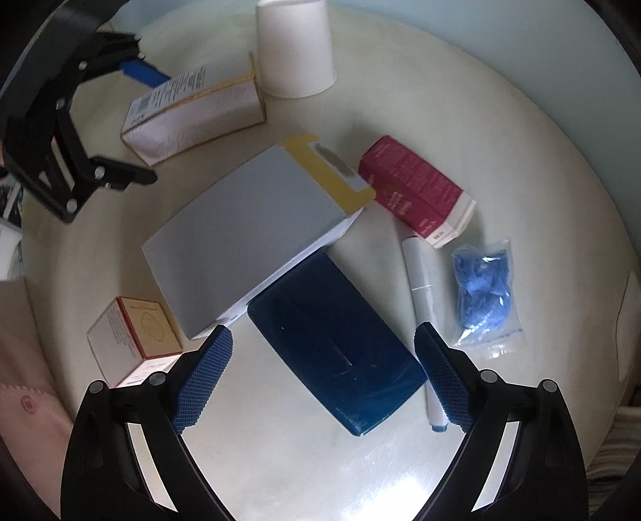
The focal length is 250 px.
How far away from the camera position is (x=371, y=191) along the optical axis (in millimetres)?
113

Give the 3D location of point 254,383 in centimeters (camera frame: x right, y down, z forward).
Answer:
(-4.0, 7.0, 12.5)

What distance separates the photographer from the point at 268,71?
5.69 inches

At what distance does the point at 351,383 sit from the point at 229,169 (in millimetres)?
154

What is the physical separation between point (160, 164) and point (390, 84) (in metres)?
0.211

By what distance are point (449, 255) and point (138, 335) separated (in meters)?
0.185

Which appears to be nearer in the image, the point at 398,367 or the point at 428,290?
the point at 398,367

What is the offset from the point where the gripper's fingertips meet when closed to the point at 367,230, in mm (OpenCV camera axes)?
(25, -55, 15)

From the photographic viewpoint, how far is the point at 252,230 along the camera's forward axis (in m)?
0.107

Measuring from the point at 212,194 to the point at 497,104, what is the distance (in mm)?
286

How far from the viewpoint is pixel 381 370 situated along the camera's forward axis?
0.109m

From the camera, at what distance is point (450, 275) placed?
0.449ft

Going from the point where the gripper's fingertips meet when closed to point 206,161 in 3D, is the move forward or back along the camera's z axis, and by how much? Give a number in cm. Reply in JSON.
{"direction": "forward", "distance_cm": 2.8}

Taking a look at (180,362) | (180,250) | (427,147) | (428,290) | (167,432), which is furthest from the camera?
(427,147)

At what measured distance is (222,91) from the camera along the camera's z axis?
0.116m

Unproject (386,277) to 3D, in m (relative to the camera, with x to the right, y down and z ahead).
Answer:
(0.035, 0.009, 0.138)

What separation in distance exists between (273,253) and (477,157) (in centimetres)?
17.4

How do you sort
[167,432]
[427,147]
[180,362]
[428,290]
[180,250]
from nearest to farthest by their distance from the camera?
[167,432] < [180,362] < [180,250] < [428,290] < [427,147]

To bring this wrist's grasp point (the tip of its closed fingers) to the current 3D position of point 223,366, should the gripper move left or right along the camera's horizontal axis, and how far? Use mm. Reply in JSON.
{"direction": "left", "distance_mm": 45}

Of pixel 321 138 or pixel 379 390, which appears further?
pixel 321 138

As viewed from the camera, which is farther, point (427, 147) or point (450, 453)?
point (427, 147)

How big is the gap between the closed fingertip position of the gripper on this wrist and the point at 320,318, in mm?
18

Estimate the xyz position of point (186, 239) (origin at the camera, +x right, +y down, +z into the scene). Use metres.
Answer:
(-0.067, -0.011, 0.106)

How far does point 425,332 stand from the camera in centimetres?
9.8

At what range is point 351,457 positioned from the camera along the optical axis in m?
0.113

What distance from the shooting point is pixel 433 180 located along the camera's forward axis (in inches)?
4.78

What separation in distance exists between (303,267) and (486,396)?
9.6 cm
